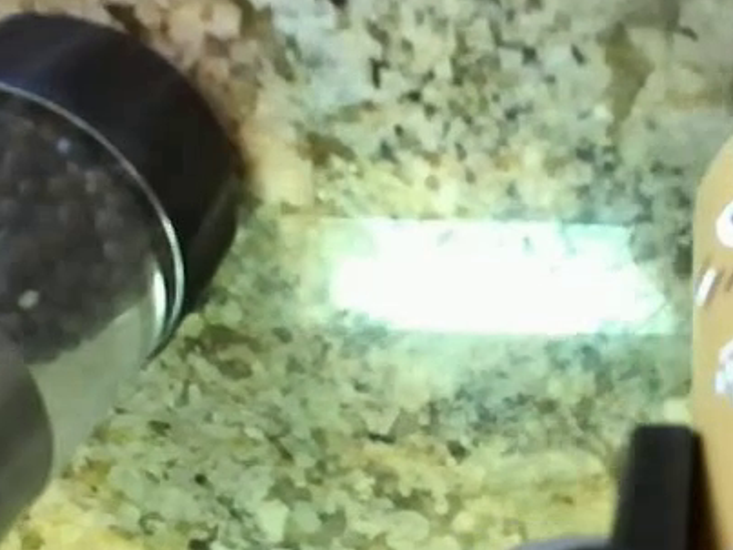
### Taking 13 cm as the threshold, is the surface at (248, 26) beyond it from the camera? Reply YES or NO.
YES

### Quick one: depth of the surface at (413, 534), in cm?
30.3 cm

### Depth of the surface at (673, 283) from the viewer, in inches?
9.9 in

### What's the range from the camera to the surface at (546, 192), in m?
0.250 m

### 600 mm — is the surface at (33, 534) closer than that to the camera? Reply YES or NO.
YES

